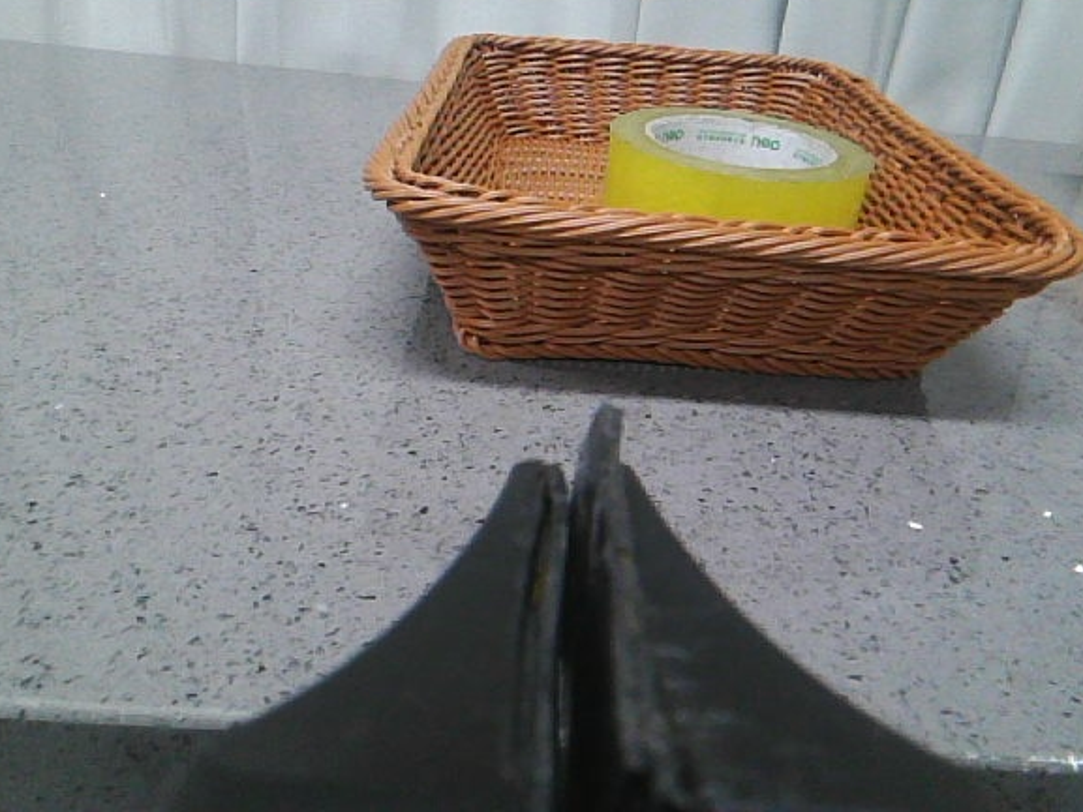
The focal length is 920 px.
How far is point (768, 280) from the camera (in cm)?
29.4
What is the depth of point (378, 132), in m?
0.602
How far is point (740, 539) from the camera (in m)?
0.250
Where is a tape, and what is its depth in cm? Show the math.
Location: (716, 164)
Edge pixels: (610, 153), (867, 178)
Size in the image = √((867 - 610)² + (178 - 153)²) = 258 px
Real size ≈ 10.3 cm
Distance from the camera = focal length · real size / size in the image = 920 · 10.3 / 258 = 36.7 cm
